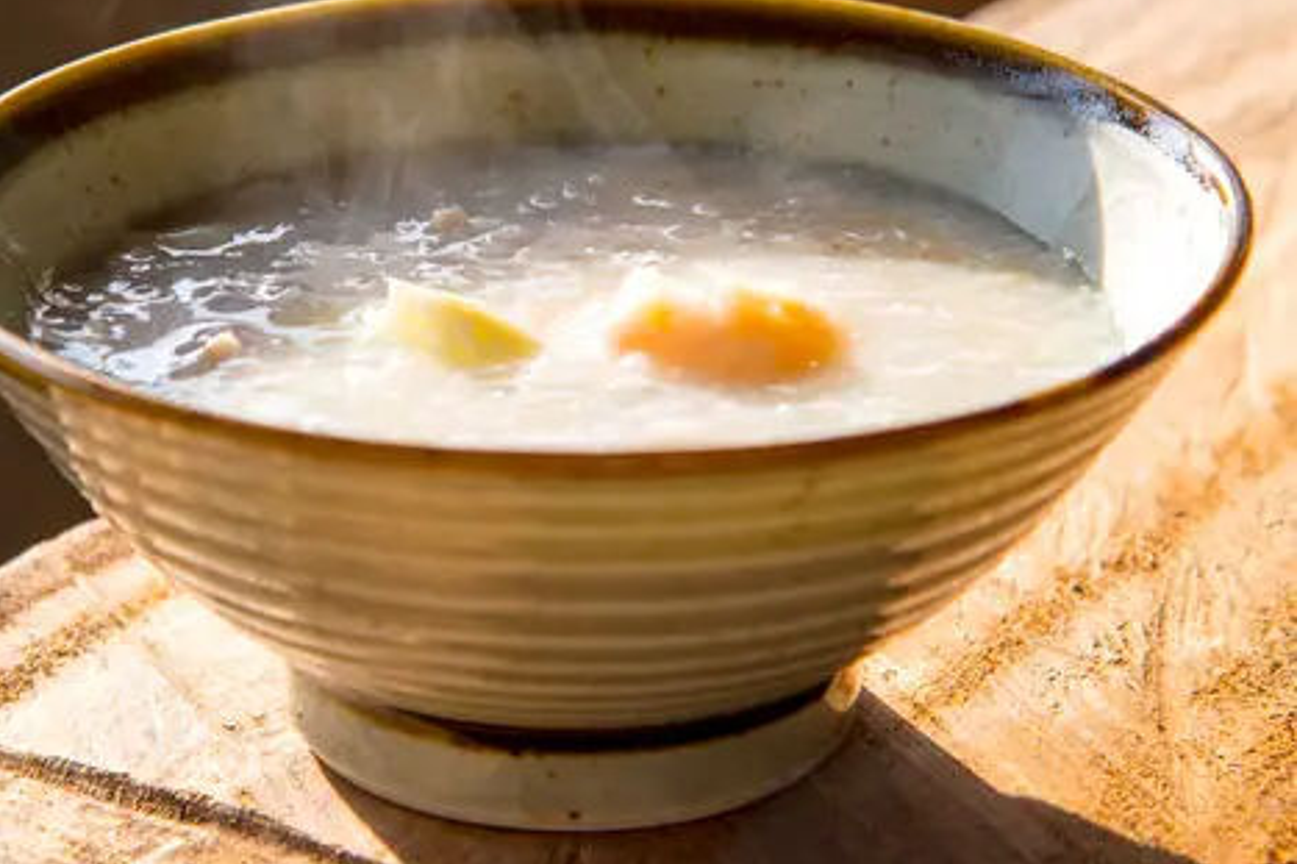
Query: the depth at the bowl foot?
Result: Roughly 16.2 inches from the viewpoint.
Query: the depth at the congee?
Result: Roughly 18.2 inches from the viewpoint.
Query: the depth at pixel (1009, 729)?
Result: Roughly 17.1 inches from the viewpoint.
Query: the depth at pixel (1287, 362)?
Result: Roughly 20.9 inches from the viewpoint.
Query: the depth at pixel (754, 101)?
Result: Roughly 19.6 inches from the viewpoint.
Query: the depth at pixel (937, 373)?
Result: Roughly 17.1 inches from the viewpoint.
